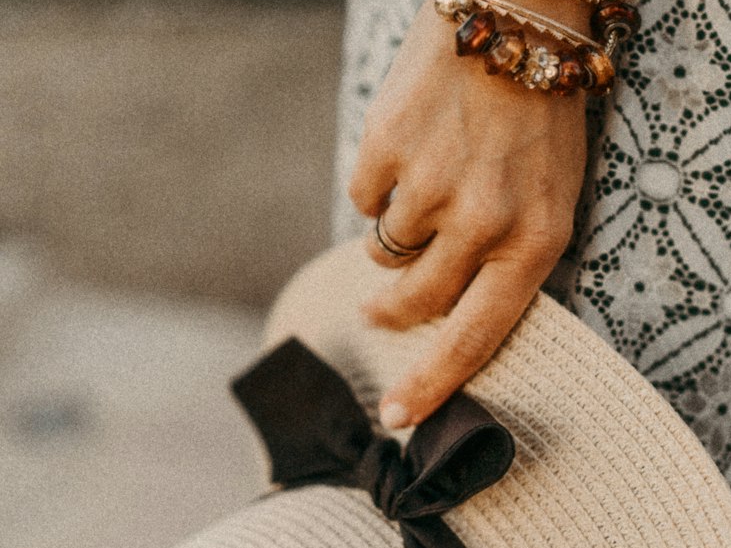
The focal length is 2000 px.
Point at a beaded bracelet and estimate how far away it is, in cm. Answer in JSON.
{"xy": [514, 43], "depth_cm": 68.0}
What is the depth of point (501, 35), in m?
0.68
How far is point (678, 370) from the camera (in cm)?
75.2
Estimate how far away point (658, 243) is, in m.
0.74
